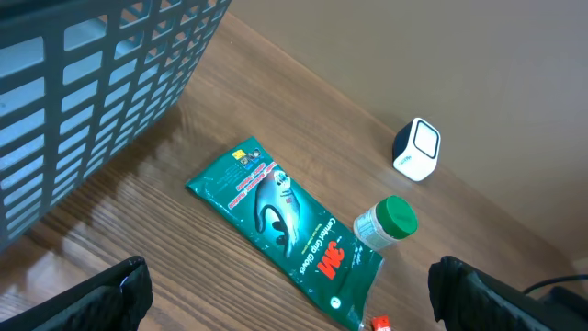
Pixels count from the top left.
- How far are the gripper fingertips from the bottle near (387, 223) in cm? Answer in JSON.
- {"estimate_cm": 37.8}
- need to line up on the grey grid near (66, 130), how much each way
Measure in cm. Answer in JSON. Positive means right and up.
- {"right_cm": -16.2, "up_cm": 0.3}
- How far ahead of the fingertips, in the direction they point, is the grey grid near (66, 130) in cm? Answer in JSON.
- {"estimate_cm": 12.8}
